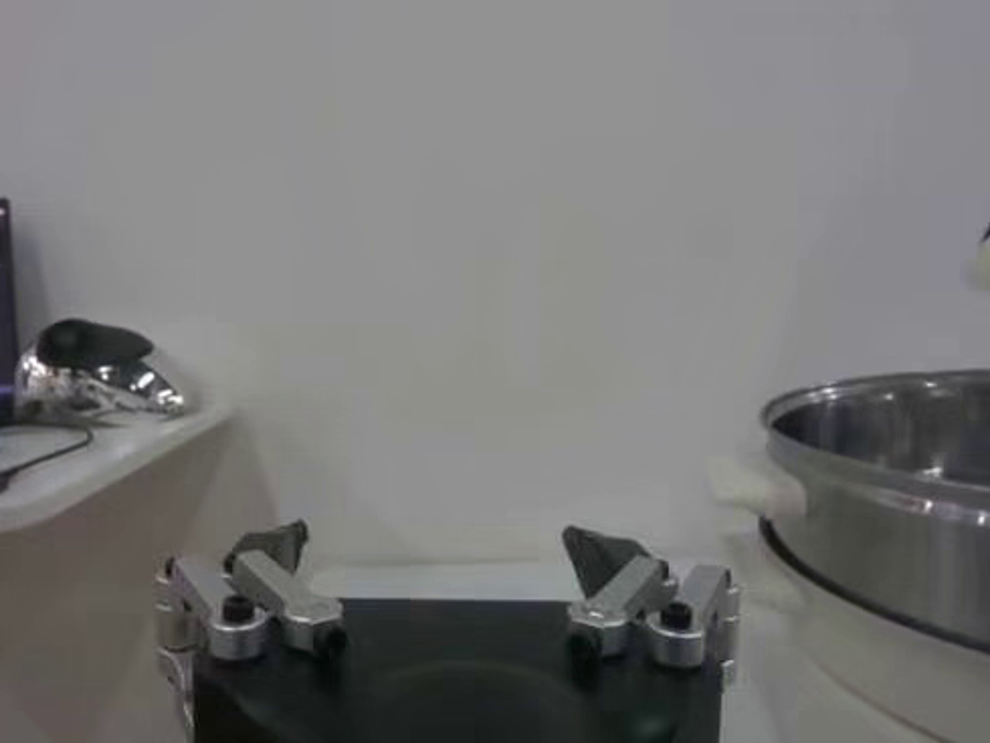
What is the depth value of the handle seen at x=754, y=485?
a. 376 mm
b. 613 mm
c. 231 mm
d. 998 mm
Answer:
a. 376 mm
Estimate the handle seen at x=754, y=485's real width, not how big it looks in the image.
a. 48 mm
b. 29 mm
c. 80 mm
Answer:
a. 48 mm
